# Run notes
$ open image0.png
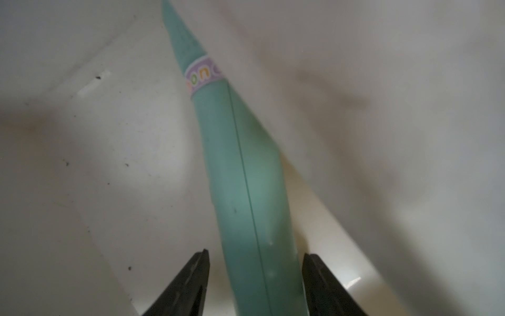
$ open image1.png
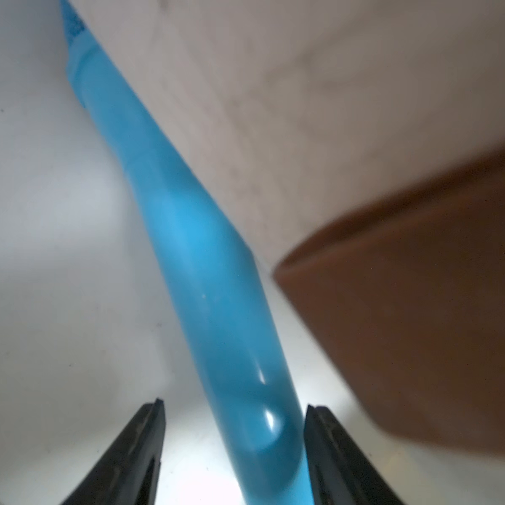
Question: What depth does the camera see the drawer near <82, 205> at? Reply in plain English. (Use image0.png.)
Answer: The camera depth at the drawer near <82, 205> is 108 millimetres.

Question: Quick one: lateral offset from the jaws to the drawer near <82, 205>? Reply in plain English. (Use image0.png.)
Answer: The sideways correction needed to align the end effector with the drawer near <82, 205> is 105 millimetres to the left.

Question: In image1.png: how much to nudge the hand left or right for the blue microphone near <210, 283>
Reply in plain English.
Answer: The lateral shift required before the jaws line up with the blue microphone near <210, 283> is 7 millimetres to the left.

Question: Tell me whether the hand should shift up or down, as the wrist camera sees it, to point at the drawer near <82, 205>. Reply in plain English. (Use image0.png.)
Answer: Per the wrist feed, pointing the jaws at the drawer near <82, 205> needs a move up.

